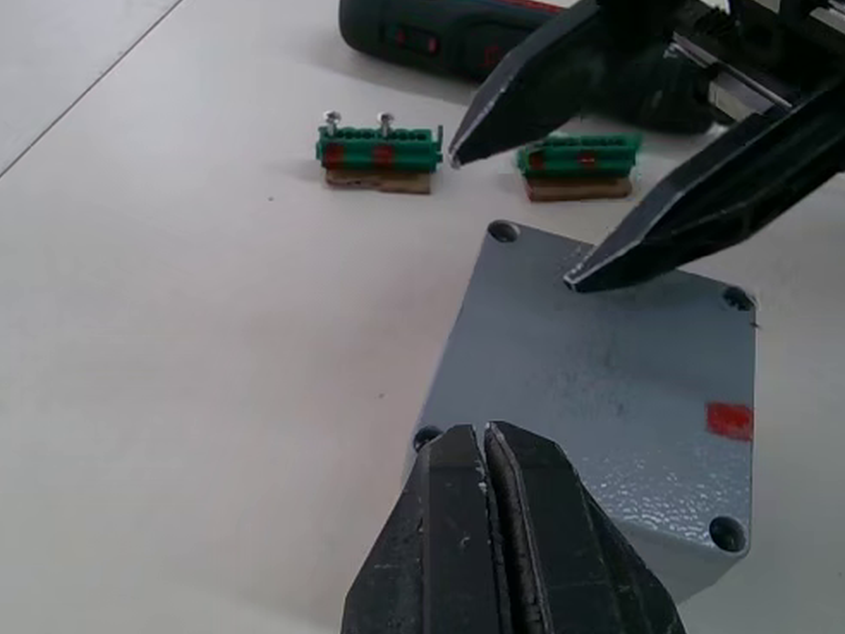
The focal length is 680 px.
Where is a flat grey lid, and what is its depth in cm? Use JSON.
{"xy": [607, 368], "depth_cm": 14.5}
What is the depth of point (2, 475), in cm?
18.4
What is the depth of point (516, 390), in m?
0.139
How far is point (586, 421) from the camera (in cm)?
13.8
